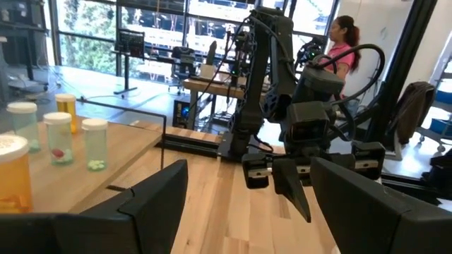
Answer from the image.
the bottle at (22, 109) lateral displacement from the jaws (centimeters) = left: 26.1
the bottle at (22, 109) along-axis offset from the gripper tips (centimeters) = 17.0
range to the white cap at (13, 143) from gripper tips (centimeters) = 20.1
